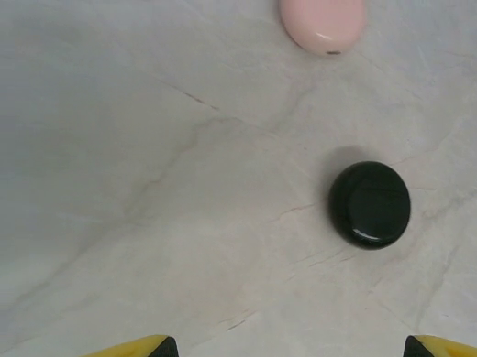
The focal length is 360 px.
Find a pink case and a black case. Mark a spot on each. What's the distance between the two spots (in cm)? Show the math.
Pink case: pixel (323, 22), depth ≈ 19.3 cm
Black case: pixel (370, 204), depth ≈ 19.1 cm
Difference across the image ≈ 10.2 cm
Depth difference = 19.3 − 19.1 = 0.2 cm
Straight-line distance = √(difference across the image² + depth difference²) = √(10.2² + 0.2²) = 10.2 cm
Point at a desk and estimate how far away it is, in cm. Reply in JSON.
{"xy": [138, 181], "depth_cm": 16.7}
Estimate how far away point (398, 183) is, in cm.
19.9
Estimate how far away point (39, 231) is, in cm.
15.1
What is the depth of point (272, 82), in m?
0.20
